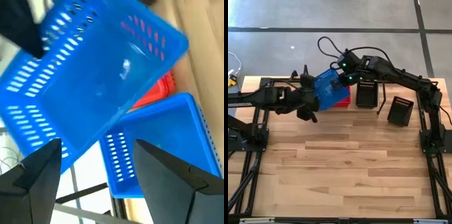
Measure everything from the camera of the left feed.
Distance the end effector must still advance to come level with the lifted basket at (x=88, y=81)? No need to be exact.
0.12m.

